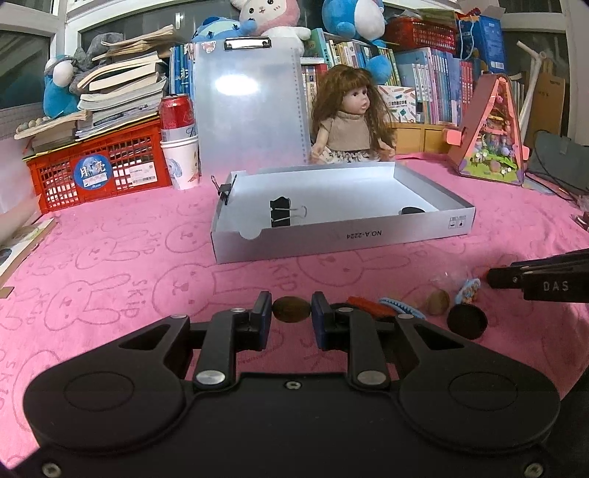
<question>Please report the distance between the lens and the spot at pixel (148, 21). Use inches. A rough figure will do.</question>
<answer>22 in.</answer>
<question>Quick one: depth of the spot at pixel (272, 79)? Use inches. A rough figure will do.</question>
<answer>20 in.</answer>
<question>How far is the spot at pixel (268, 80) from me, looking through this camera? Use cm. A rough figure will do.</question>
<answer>50 cm.</answer>
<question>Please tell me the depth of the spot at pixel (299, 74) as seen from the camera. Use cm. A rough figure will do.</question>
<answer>51 cm.</answer>
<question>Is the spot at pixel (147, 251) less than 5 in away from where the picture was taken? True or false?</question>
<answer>False.</answer>
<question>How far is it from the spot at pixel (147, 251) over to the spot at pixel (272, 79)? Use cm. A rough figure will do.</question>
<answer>42 cm.</answer>
